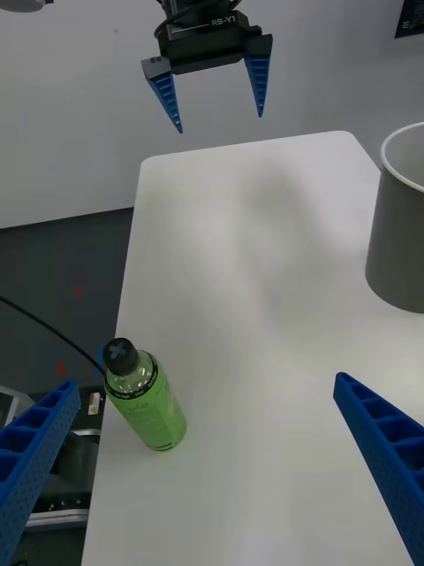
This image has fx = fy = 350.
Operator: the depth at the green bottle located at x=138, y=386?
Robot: 341 millimetres.
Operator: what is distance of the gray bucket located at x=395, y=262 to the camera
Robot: The camera is 510 millimetres from the gray bucket located at x=395, y=262.
